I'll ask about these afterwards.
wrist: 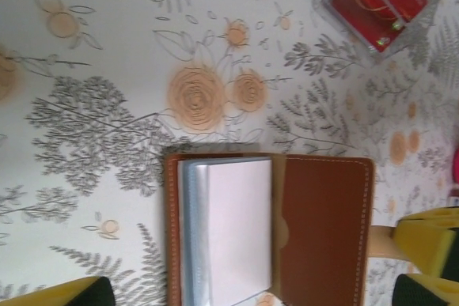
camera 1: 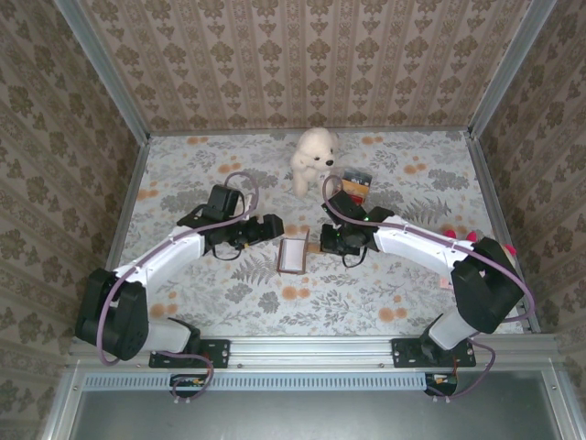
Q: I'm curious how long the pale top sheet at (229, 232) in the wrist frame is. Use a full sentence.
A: The true length of the pale top sheet at (229, 232) in the wrist frame, not its pixel size, is 4 inches.
